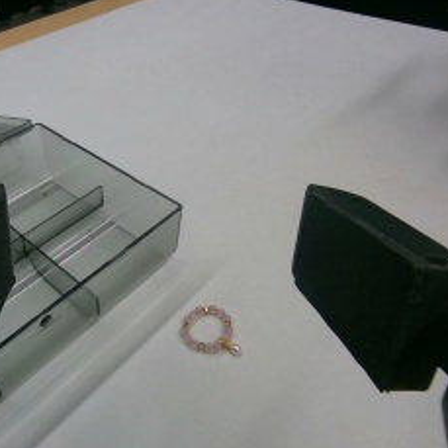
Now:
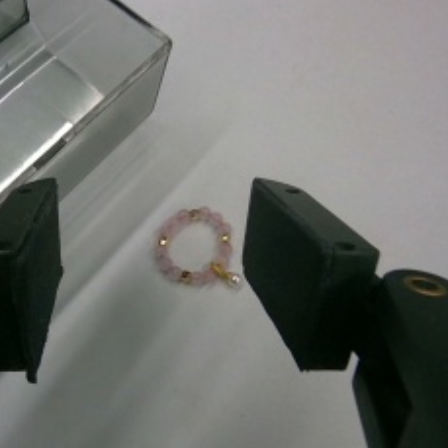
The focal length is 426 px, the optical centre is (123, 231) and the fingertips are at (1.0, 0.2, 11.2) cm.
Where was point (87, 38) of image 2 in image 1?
[135, 210]
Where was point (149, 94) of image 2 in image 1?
[171, 237]
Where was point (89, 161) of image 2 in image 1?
[133, 281]
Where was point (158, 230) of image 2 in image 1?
[183, 319]
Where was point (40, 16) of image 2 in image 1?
[110, 202]
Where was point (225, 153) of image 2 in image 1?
[226, 275]
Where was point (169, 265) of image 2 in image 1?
[190, 339]
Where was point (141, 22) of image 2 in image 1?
[165, 197]
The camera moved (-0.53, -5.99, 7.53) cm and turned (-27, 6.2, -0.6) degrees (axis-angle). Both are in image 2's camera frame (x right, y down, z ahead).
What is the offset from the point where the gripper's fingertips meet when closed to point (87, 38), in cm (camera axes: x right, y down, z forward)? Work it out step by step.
In image 1: (135, 210)
Lens distortion: small
Corrected for the turn = (135, 210) rotated by (27, -6.2, 0.6) degrees = (88, -14)
Disparity in y = -14 - 38 = -52 px
Pixels from centre = -14 - 231 = -245 px
Depth = (focal length * move down - pixels from centre * move ahead) / disparity = (426 * (-5.99) - (-245) * 7.53) / (-52) = (-2551.74 - (-1844.85)) / (-52) = -706.89 / (-52) = 13.6 cm
Right of the camera = (x - centre x) * depth / focal length = (87 - 123) * 13.6 / 426 = -1.1 cm
Down from the camera = (y - centre y) * depth / focal length = (38 - 231) * 13.6 / 426 = -6.2 cm
From the fingertips = (right, down, depth) - fingertips = (-1.1, -6.2, 13.6) - (1.0, 0.2, 11.2) = (-2.1, -6.4, 2.4) cm
Between the fingers? no
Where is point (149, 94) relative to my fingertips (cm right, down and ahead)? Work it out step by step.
In image 1: (171, 237)
Lens distortion: small
Corrected for the turn = (171, 237) rotated by (27, -6.2, 0.6) degrees = (128, 22)
Disparity in y = 22 - 94 = -72 px
Pixels from centre = 22 - 231 = -209 px
Depth = (focal length * move down - pixels from centre * move ahead) / disparity = (426 * (-5.99) - (-209) * 7.53) / (-72) = (-2551.74 - (-1573.77)) / (-72) = -977.97 / (-72) = 13.6 cm
Right of the camera = (x - centre x) * depth / focal length = (149 - 123) * 13.6 / 426 = 0.8 cm
Down from the camera = (y - centre y) * depth / focal length = (94 - 231) * 13.6 / 426 = -4.4 cm
From the fingertips = (right, down, depth) - fingertips = (0.8, -4.4, 13.6) - (1.0, 0.2, 11.2) = (-0.2, -4.6, 2.4) cm
Between the fingers? no
